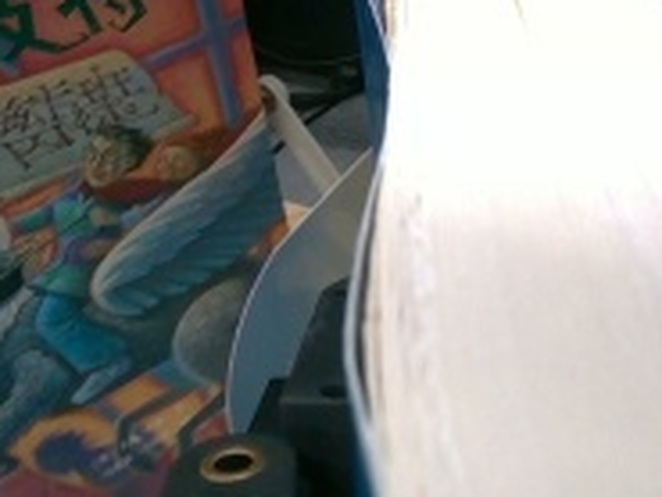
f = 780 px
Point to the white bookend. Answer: (284,284)
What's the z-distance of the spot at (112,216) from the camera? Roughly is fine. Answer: 26 centimeters
